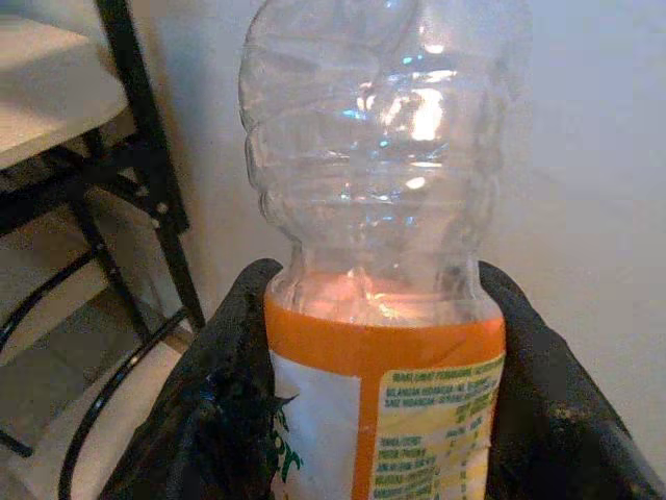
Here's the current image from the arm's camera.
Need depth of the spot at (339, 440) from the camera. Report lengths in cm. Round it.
6

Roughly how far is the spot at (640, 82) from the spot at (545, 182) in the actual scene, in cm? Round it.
8

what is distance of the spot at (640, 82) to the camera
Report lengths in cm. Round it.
22

